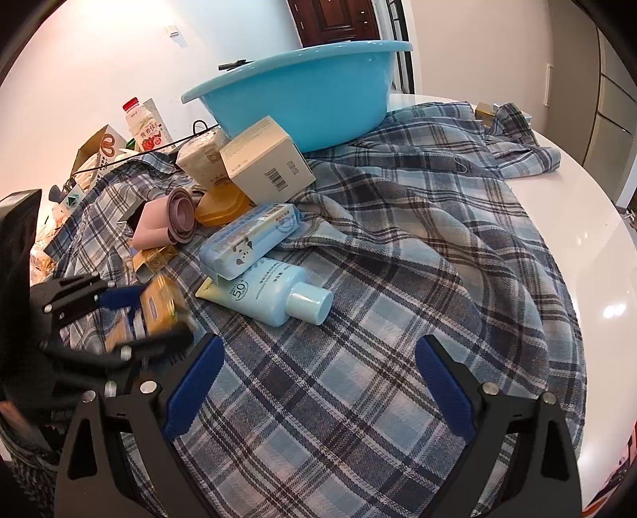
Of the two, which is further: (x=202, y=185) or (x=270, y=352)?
(x=202, y=185)

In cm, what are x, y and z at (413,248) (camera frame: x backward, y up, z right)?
(-14.6, 1.2, 6.1)

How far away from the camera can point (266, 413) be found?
0.123 m

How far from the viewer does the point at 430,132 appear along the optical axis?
0.232 m

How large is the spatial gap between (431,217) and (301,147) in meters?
0.162

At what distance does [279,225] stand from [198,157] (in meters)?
0.116

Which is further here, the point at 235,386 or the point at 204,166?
the point at 204,166

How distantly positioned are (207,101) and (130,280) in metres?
0.222

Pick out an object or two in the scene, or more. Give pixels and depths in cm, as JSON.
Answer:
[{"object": "plaid cloth", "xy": [358, 379], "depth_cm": 12.4}]

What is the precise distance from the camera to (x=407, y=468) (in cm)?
8.8

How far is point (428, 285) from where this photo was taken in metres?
0.143

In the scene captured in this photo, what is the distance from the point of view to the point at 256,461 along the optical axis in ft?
0.342

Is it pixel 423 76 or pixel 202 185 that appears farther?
pixel 423 76

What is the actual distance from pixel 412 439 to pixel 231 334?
0.132 metres

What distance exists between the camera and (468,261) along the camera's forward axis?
13.5 centimetres

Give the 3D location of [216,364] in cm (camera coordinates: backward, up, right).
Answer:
(-9.9, -4.4, -4.6)

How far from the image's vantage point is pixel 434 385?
0.084m

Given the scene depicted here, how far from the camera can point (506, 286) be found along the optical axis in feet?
0.362
